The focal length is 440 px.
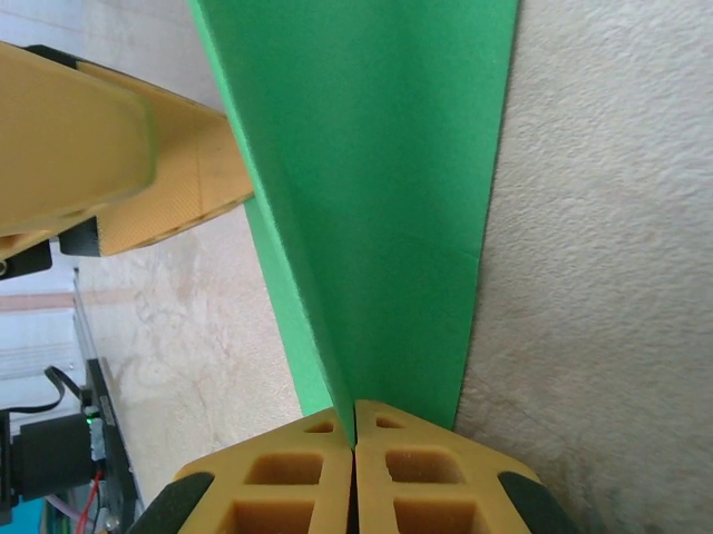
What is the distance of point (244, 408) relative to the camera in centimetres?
16.2

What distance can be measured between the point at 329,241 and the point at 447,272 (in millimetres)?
24

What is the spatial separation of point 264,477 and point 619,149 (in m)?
0.07

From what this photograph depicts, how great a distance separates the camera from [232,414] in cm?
17.2

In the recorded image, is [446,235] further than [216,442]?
No

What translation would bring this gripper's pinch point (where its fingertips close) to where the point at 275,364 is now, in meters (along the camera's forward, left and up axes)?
(0.048, 0.026, 0.002)

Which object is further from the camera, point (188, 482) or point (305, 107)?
point (305, 107)

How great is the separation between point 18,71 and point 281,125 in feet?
0.13

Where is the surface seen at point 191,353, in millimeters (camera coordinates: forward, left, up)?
(211, 78, -43)

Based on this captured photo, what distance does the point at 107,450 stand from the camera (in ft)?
1.21

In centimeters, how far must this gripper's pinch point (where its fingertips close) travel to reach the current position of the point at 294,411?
4.4

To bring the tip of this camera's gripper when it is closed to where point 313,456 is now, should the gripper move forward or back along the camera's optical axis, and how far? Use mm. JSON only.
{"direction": "back", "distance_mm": 23}

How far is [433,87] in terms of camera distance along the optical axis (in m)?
0.08

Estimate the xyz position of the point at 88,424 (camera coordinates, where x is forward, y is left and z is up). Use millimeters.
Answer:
(389, 237, -143)

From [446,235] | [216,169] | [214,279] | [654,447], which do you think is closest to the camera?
[654,447]

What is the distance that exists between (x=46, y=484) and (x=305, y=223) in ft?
1.32

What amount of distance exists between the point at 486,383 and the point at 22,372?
771 millimetres

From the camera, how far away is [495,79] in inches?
2.89

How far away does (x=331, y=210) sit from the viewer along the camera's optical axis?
0.293 feet

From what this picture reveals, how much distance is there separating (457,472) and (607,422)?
0.02 m

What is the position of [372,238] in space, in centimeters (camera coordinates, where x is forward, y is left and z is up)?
(9.0, -0.4, 0.5)

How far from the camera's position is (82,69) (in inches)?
4.92

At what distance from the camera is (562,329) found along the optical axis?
6.7cm

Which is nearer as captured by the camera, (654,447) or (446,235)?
(654,447)

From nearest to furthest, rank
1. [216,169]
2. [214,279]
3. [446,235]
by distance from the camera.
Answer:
[446,235] < [216,169] < [214,279]

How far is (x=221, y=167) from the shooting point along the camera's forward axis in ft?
0.40

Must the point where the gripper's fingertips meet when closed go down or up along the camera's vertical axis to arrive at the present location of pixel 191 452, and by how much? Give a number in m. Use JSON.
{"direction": "down", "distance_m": 0.059}
